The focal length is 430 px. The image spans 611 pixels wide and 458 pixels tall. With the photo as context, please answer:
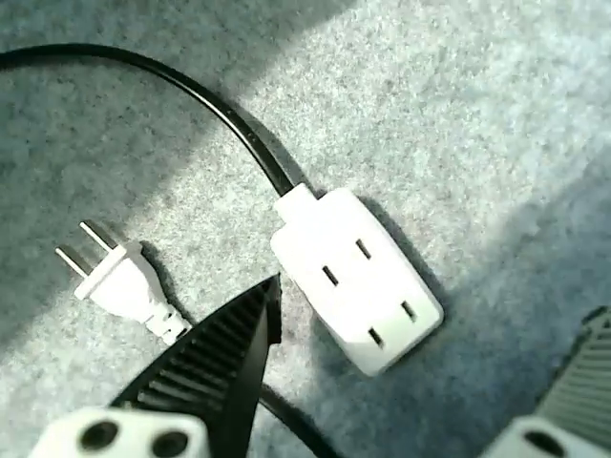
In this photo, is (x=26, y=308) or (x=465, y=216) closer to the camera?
(x=465, y=216)

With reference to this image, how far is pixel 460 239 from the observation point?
13.3cm

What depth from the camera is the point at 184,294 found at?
0.482ft

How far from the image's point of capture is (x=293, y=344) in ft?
0.472

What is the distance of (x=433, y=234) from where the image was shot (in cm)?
13.4

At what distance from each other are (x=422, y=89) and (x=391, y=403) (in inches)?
3.93

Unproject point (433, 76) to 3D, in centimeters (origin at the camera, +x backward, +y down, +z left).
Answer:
(-12.9, -4.6, -3.8)

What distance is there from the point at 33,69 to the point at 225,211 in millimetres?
81

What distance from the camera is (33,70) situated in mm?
146

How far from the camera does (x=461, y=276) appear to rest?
0.441 ft

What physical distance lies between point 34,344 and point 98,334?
2.6 cm

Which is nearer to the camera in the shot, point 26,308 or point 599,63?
point 599,63

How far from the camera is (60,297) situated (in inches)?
6.03

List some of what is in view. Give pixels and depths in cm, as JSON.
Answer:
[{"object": "small white two-prong plug", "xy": [118, 282], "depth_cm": 13.8}, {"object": "white plastic outlet block", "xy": [358, 279], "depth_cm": 12.6}]

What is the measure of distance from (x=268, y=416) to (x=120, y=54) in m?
0.129

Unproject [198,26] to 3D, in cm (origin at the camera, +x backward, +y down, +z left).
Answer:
(-13.7, -6.4, 3.4)

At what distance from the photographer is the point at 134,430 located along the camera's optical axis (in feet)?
0.236
